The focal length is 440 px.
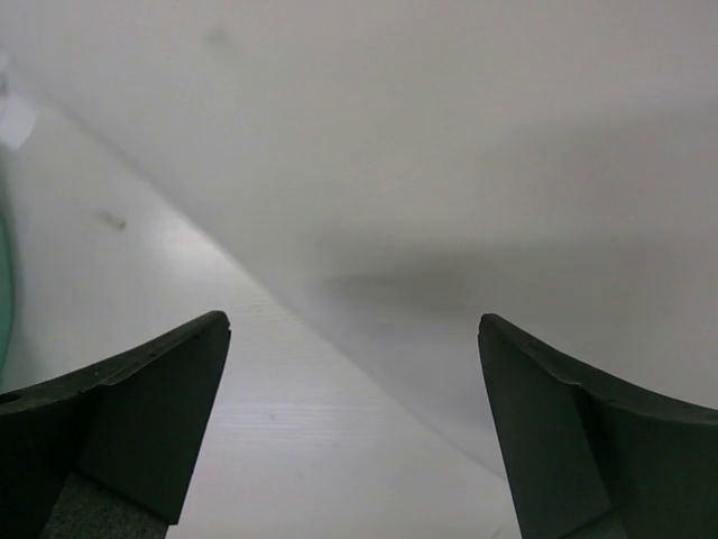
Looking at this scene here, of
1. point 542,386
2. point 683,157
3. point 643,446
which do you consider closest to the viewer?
point 643,446

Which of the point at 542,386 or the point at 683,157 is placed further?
the point at 683,157

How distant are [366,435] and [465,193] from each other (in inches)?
9.07

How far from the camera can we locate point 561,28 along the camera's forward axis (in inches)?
13.87

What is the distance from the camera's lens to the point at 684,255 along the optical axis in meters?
0.365

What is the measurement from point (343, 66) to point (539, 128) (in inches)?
6.63

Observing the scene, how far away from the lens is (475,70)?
35.8cm

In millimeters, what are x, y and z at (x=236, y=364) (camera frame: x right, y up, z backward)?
(-119, -88, -396)

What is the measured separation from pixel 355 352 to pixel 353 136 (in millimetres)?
185

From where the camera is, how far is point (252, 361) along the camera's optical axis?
0.394m

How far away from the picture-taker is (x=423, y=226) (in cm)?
37.2

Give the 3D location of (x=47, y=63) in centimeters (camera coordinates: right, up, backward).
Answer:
(-27.4, 17.4, -37.2)

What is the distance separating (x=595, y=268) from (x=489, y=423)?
0.162 meters

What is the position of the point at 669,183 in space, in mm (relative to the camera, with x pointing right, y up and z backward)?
(249, 69, -361)

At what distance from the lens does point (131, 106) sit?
0.374 metres

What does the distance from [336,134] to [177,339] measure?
11.20 inches

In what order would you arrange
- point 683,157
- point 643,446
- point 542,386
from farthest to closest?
point 683,157 > point 542,386 > point 643,446

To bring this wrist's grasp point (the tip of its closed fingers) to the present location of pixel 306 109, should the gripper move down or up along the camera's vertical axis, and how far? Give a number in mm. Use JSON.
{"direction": "up", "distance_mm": 150}

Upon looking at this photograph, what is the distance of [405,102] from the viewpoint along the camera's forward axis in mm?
363

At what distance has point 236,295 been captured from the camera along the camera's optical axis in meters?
0.388

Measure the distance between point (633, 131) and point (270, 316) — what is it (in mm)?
342

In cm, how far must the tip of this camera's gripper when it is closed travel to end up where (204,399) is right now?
5.1

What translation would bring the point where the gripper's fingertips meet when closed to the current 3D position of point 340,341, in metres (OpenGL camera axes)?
(-0.019, -0.047, -0.239)

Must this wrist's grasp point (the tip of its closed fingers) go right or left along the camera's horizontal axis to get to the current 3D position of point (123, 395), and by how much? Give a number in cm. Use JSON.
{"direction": "left", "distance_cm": 4.3}

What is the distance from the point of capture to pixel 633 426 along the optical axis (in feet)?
0.206

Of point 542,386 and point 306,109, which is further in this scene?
point 306,109

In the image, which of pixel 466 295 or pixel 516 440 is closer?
pixel 516 440
